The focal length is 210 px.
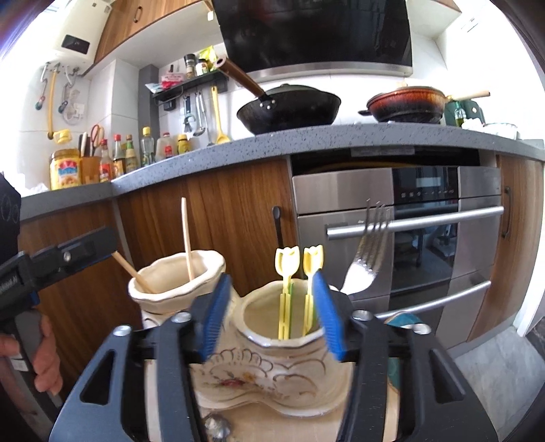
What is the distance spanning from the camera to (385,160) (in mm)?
457

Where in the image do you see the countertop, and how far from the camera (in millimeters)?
(307, 138), 340 millimeters

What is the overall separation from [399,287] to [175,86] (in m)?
1.19

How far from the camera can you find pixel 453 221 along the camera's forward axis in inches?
12.35

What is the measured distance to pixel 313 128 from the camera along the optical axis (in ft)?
1.09

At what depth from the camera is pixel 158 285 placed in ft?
0.53

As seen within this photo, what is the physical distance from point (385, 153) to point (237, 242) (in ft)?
1.36

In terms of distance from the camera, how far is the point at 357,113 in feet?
2.70

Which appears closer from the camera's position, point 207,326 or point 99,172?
point 207,326

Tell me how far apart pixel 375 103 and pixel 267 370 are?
0.77 m

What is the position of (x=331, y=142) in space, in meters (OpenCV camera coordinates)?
(0.103, -0.144, 0.335)

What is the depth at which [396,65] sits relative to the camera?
0.66 meters

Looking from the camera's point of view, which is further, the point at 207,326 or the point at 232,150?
the point at 232,150

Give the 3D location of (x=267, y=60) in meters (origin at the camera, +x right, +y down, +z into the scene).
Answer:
(-0.024, -0.743, 0.731)

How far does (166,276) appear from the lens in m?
0.17

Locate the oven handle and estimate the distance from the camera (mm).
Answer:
(414, 223), 331 mm

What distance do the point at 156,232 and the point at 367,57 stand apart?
3.593 feet

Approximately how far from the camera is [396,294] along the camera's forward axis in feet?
1.37

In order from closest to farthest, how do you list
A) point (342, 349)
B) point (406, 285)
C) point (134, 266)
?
point (342, 349)
point (406, 285)
point (134, 266)
